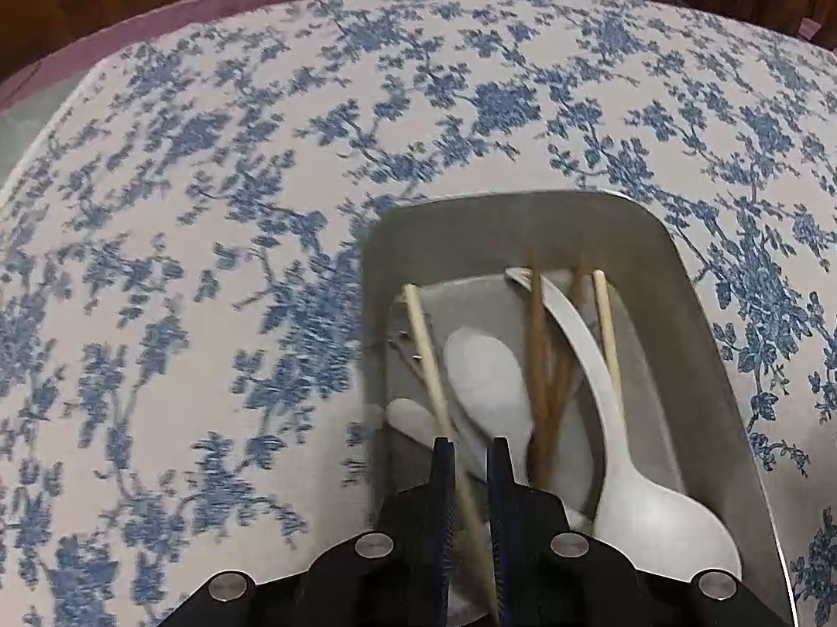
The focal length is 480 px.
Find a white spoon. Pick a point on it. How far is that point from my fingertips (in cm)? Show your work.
Where the fingertips would meet: pixel (470, 458), depth ≈ 13.1 cm
White spoon: pixel (482, 368), depth ≈ 19.8 cm
Forward = object depth − fingertip depth = 19.8 − 13.1 = 6.7 cm
Right of the fingertips ≈ 0.5 cm
Down from the fingertips ≈ -2.1 cm
Total distance = √(forward² + right² + down²) = √(6.7² + 0.5² + (-2.1)²) = 7.0 cm
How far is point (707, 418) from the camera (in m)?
0.163
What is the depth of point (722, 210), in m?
0.262
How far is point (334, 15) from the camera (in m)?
0.396
